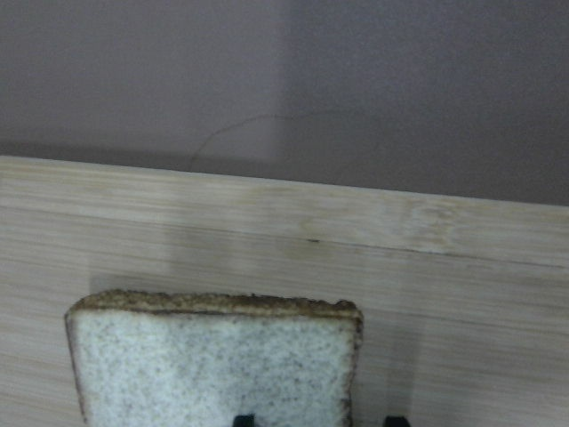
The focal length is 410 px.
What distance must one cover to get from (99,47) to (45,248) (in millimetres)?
85

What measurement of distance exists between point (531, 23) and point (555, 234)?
7.0 cm

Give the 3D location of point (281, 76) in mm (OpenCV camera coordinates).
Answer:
(-2, -51, 155)

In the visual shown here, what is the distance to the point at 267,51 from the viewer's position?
15.5 centimetres

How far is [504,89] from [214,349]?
0.446ft

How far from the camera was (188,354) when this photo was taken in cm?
14.9

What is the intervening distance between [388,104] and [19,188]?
14.9cm

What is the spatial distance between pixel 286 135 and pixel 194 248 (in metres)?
0.056

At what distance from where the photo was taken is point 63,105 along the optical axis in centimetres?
17.4

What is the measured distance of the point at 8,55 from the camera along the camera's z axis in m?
0.176

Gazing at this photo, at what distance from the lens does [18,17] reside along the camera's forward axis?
0.172m

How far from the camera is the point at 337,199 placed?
0.142m

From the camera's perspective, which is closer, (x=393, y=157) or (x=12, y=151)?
(x=393, y=157)

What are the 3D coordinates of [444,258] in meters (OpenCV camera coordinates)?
(0.053, 0.016, 0.138)

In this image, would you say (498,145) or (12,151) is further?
(12,151)

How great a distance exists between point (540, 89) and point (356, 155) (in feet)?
0.213

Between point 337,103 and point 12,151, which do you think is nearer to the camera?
point 337,103

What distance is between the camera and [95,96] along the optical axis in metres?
0.171

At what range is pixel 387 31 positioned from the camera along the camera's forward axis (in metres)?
0.146

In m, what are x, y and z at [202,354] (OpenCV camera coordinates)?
(-0.030, 0.051, 0.148)

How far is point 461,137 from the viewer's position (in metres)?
0.147
